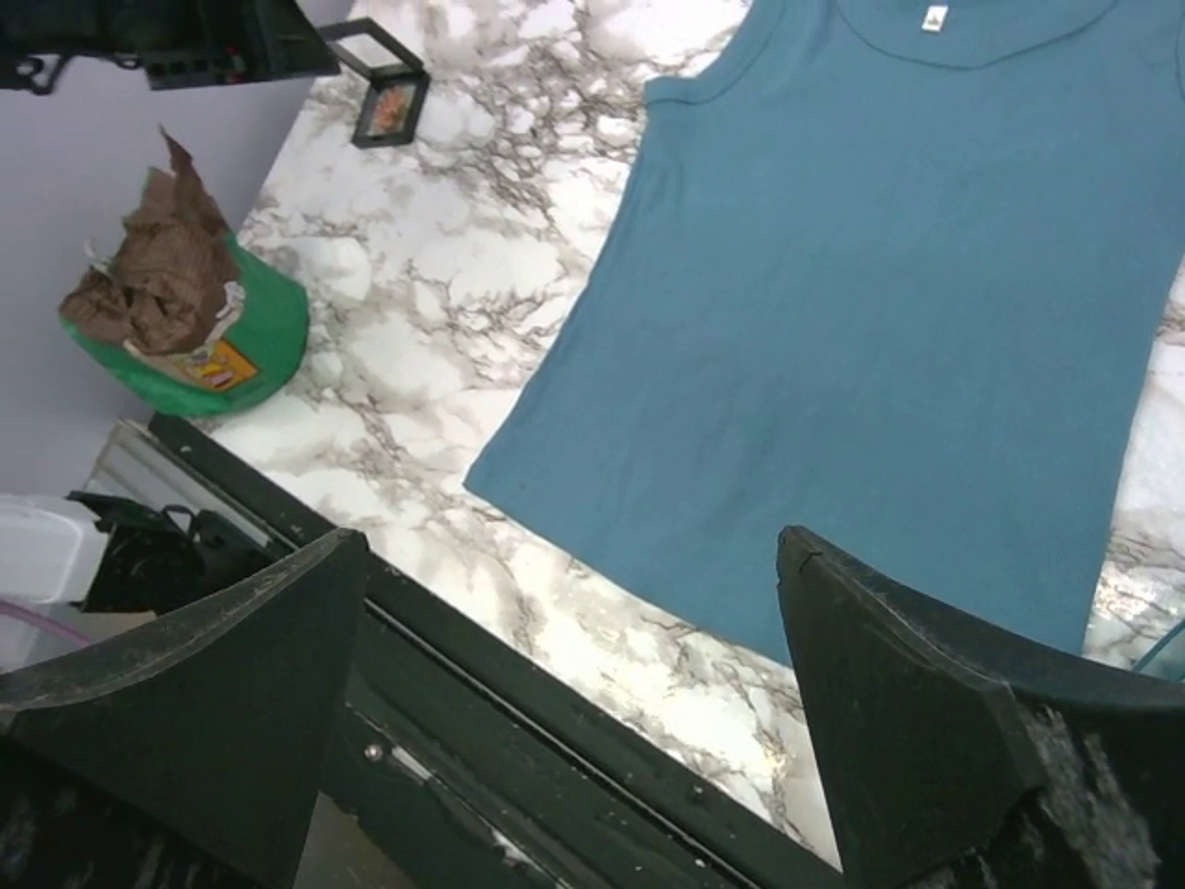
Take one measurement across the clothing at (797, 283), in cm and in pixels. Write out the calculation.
Physical size ~ 32.7 cm
Opposite edges: (610, 236), (1143, 372)
Apparent size = sqrt((1143 - 610)**2 + (372 - 236)**2) = 550 px
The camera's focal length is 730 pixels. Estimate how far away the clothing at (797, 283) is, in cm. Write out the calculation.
Distance from the camera = focal length * physical size / apparent size = 730 * 32.7 / 550 = 43.4 cm
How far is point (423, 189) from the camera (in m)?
0.625
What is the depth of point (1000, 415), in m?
0.380
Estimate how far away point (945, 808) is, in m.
0.077
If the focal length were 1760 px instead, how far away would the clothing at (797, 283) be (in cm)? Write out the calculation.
Distance from the camera = focal length * physical size / apparent size = 1760 * 32.7 / 550 = 104.6 cm
